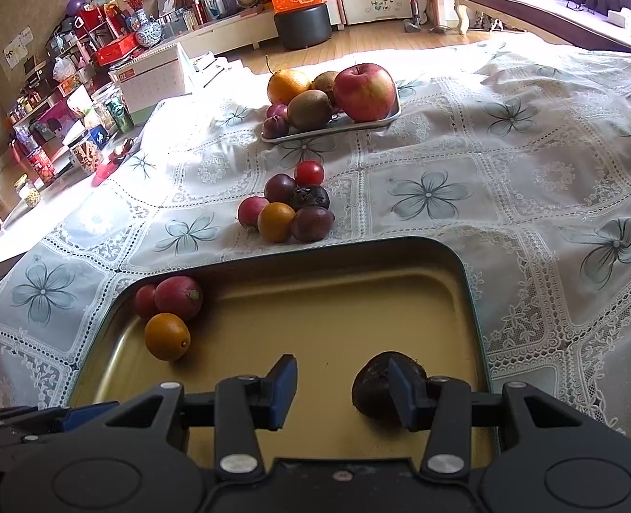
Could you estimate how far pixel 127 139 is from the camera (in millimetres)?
965

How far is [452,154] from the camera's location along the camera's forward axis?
36.4cm

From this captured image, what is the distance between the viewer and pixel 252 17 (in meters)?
2.347

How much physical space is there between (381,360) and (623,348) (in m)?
0.143

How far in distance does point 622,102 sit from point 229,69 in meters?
1.258

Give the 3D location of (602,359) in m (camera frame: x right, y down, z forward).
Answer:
(0.154, 0.054, 0.138)

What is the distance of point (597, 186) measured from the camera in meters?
0.253

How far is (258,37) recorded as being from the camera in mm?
2478

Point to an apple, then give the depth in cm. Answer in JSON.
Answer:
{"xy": [364, 92], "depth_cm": 38.3}

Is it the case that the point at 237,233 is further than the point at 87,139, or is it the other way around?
the point at 87,139

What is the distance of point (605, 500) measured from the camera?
32 mm

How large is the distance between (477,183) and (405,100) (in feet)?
0.634

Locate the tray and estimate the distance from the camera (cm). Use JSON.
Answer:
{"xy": [336, 307], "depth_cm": 26.5}

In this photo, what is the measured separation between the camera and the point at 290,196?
377 millimetres

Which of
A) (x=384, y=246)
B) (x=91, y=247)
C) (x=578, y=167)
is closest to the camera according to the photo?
(x=384, y=246)

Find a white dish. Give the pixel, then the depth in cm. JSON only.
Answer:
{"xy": [336, 125], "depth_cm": 44.6}

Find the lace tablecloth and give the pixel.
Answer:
(548, 194)

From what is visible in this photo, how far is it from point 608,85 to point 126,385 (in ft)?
2.464

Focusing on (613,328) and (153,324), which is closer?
(613,328)

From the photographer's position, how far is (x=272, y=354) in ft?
0.835

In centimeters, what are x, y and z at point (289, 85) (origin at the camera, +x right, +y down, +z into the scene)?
(-4.1, -25.2, 47.9)

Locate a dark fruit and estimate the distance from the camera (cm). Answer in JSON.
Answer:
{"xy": [376, 385], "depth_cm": 18.7}
